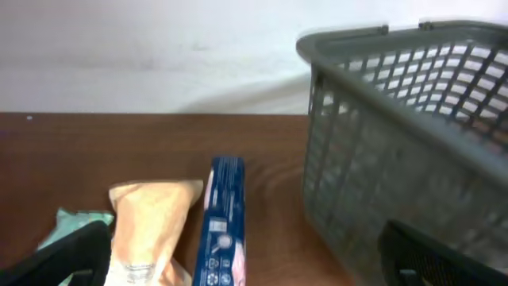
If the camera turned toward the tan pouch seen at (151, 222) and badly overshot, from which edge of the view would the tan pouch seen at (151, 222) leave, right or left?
right
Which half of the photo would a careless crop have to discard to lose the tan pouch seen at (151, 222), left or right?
left
